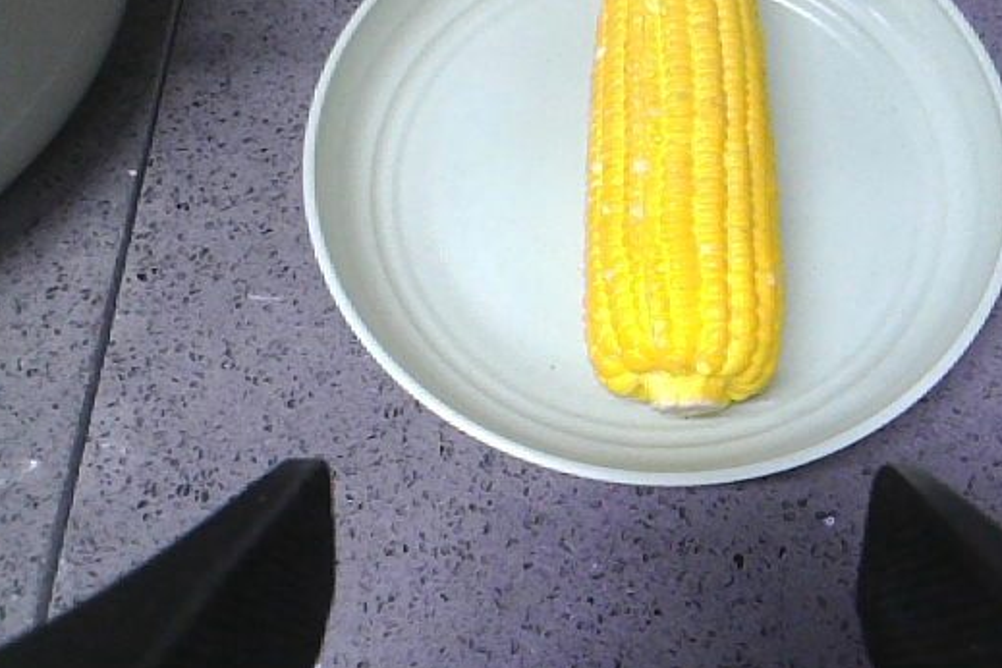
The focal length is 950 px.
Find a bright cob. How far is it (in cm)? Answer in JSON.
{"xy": [682, 203], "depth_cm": 23.0}
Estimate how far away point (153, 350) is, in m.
0.27
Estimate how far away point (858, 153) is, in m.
0.28
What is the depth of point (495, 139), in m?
0.29
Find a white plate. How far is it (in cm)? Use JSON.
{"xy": [446, 126], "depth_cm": 28.7}
